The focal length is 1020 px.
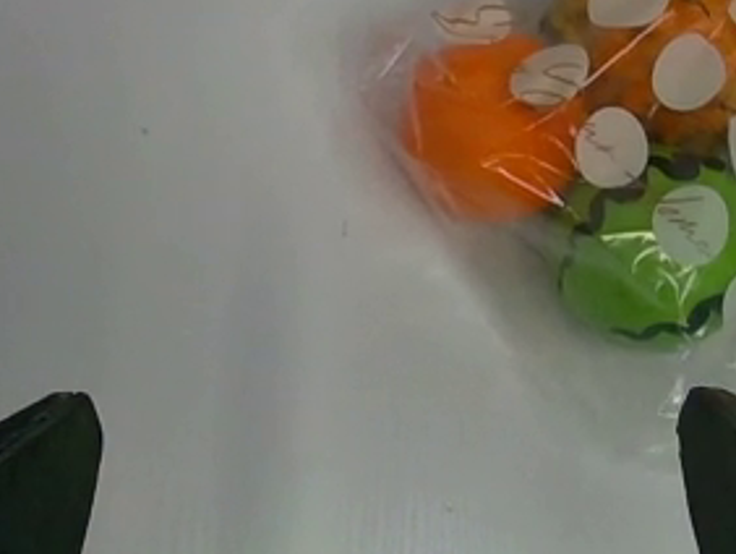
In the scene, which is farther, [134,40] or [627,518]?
[627,518]

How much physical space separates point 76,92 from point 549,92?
175 mm

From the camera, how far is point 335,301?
39.9cm

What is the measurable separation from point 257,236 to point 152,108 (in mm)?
63

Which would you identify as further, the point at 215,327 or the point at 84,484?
the point at 215,327

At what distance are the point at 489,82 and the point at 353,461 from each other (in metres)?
0.15

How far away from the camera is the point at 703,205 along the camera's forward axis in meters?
0.36

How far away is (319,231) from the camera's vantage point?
0.40m

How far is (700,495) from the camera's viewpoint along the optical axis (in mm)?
141

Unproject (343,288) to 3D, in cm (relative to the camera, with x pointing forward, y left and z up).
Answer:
(40.1, 1.0, -0.5)

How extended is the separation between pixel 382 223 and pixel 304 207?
1.31 inches

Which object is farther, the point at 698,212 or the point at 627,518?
the point at 627,518

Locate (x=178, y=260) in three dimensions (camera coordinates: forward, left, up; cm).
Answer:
(38.1, 7.0, 0.6)

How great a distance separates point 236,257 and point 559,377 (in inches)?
5.66

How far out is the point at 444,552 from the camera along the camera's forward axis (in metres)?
0.39

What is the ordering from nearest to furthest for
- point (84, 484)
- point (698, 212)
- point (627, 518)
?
point (84, 484) < point (698, 212) < point (627, 518)

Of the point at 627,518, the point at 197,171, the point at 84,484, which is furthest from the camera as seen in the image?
the point at 627,518

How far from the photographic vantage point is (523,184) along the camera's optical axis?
375 millimetres

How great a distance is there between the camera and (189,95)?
1.305 ft

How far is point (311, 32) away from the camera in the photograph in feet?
1.39

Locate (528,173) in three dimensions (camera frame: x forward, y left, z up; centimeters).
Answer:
(37.3, -5.9, 3.8)

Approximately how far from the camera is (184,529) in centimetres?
36.0

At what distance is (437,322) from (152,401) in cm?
11.7
